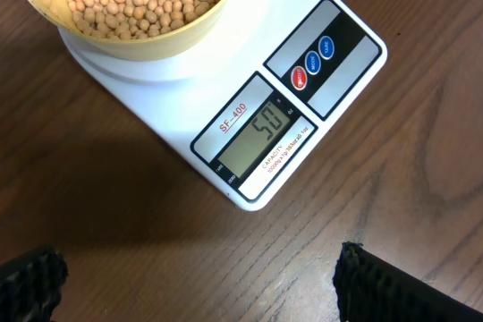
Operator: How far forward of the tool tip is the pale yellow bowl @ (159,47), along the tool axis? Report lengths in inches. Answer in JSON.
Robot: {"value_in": 3}
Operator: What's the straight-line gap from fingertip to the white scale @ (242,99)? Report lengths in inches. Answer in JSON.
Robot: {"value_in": 5}
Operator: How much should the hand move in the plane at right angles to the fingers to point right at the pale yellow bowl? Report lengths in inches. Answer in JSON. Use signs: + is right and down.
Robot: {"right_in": -1, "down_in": -2}
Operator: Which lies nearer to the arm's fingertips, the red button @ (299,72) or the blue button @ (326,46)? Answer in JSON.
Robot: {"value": "red button"}
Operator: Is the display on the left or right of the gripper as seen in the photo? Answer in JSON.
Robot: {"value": "right"}
